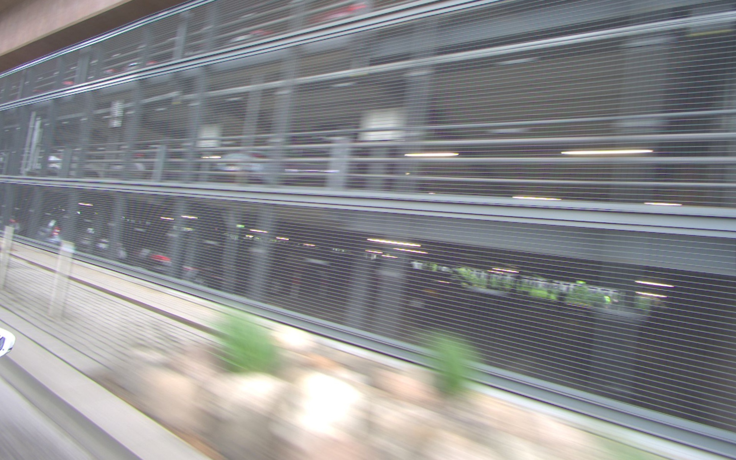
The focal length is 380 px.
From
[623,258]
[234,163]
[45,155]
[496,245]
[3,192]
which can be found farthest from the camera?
[3,192]

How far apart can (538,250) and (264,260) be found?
4.16 m

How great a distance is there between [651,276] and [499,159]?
2009 mm

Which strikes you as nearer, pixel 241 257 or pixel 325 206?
pixel 325 206

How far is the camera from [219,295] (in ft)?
35.7

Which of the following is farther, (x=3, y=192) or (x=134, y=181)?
(x=3, y=192)

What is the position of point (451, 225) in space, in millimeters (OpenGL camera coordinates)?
(1050, 178, -4868)

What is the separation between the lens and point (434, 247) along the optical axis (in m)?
4.65

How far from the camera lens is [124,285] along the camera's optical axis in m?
7.76

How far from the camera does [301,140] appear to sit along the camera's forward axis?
5994 millimetres

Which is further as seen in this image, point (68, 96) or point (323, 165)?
point (68, 96)

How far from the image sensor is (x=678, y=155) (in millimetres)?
3555

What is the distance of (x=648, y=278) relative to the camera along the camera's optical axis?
3.55 meters

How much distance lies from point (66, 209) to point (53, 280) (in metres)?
4.20

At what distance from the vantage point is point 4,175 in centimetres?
1325

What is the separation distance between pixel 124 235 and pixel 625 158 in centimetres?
941

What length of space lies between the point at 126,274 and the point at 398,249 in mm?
6616

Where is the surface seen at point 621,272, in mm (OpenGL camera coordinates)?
(2403, -298, -3617)

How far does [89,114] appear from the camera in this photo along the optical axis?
33.9ft

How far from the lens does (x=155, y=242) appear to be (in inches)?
310

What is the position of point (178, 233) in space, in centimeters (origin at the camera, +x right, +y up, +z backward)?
(-384, 13, -759)

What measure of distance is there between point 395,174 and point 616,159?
2466 mm

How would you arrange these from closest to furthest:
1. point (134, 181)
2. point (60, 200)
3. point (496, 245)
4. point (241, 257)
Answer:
point (496, 245), point (241, 257), point (134, 181), point (60, 200)
